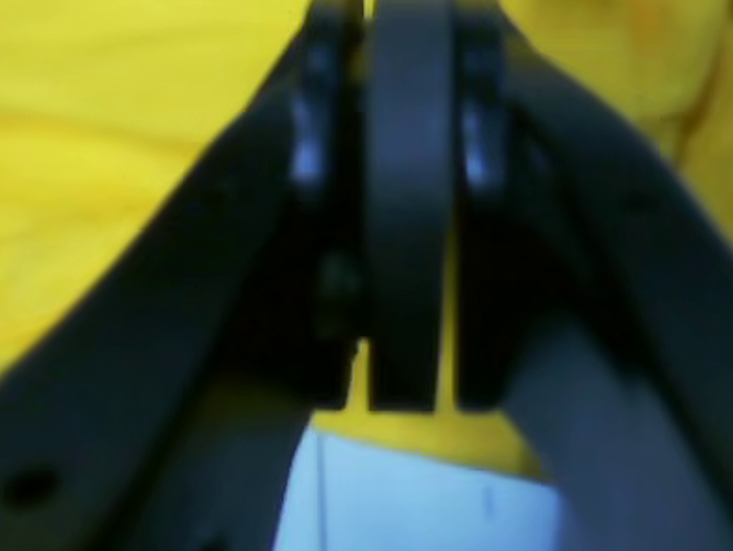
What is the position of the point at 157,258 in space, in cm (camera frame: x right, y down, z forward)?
(-1.6, -0.2, 8.0)

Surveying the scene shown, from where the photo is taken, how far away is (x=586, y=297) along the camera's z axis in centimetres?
7.9

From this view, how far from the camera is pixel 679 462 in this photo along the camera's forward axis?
0.065 meters

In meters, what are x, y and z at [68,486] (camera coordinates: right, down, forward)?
(-0.017, 0.012, 0.062)

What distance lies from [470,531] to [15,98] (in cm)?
13.6

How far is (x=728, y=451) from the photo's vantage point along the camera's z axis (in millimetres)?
61

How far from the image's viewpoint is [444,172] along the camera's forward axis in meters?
0.089

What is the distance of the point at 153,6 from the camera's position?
219mm

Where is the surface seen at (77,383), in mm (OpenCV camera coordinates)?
(-19, 7, 69)

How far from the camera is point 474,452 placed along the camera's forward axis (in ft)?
0.690

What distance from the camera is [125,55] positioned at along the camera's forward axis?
22.2 cm

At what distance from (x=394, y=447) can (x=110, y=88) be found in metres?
0.098

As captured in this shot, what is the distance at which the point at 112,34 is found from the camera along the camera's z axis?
223 millimetres

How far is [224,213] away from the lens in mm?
85
